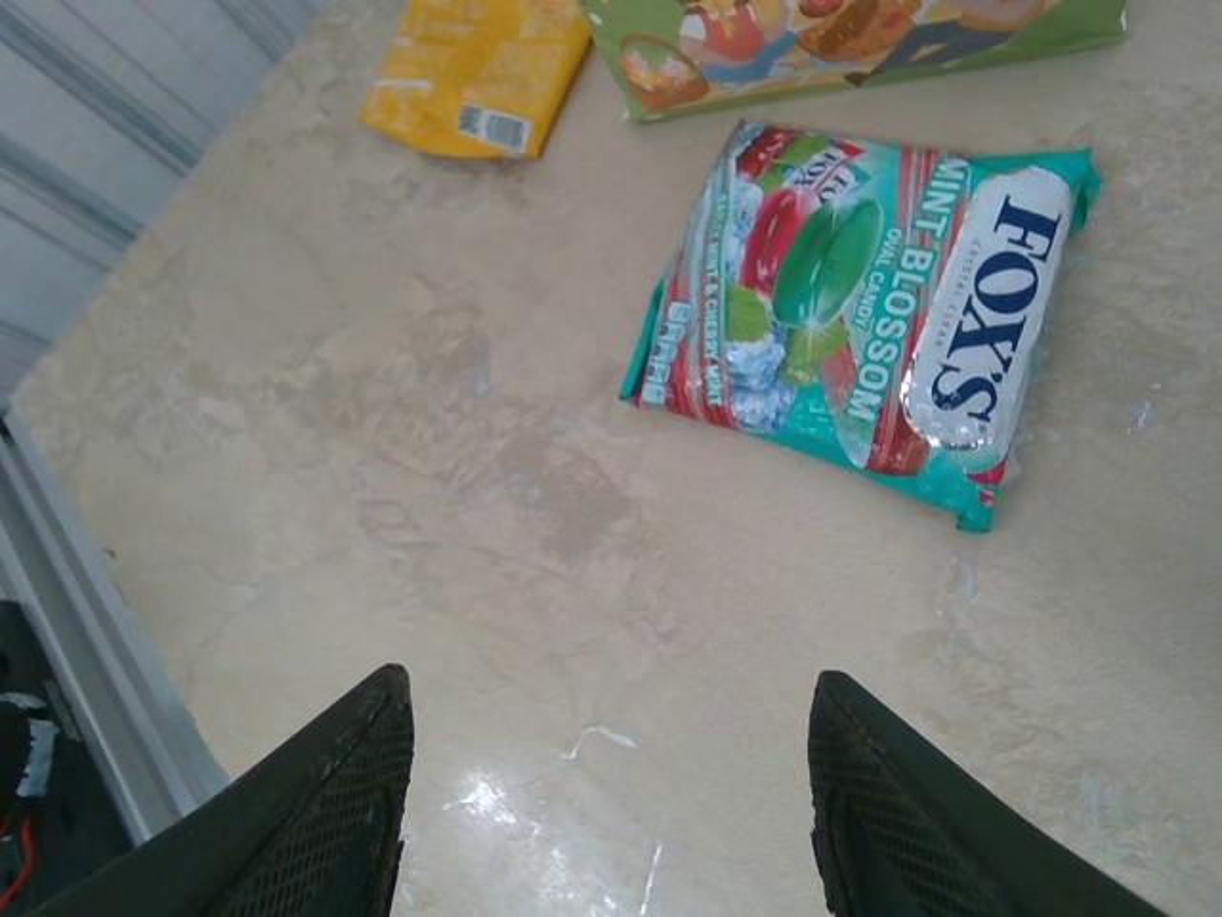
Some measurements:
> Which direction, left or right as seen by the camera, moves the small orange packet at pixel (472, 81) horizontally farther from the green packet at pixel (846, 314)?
left
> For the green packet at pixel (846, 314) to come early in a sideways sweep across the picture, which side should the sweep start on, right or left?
right
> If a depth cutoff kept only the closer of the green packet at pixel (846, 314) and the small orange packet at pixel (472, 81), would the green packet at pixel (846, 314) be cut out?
no
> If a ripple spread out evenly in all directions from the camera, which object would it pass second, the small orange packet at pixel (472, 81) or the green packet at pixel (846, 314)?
the small orange packet
